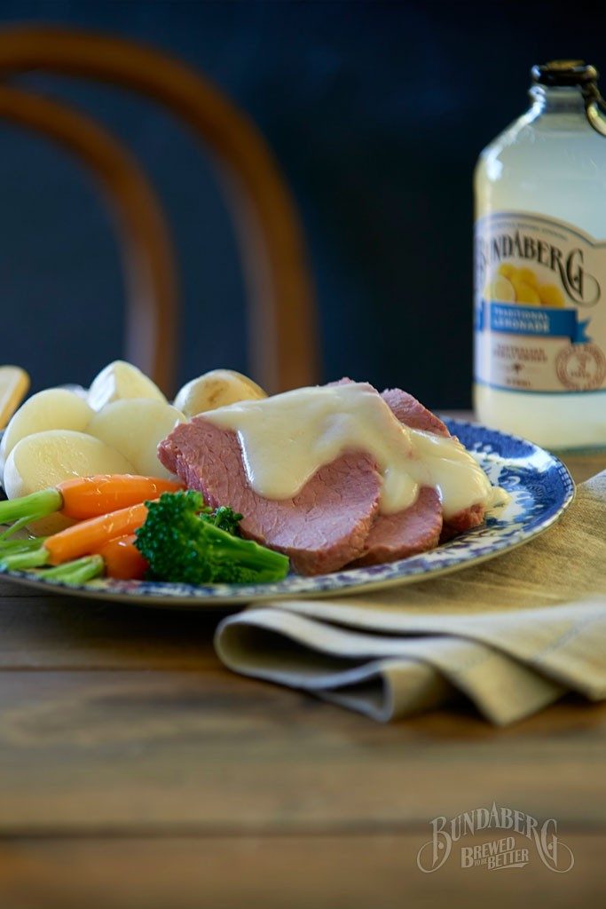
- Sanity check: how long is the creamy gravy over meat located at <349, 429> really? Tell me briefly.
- Probably 12.4 centimetres.
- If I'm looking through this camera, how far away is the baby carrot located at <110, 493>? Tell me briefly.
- 73.4 centimetres or so.
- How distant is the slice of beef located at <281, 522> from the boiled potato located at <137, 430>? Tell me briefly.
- Around 12.4 centimetres, point to point.
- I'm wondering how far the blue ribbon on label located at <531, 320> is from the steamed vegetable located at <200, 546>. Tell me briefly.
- About 31.5 centimetres apart.
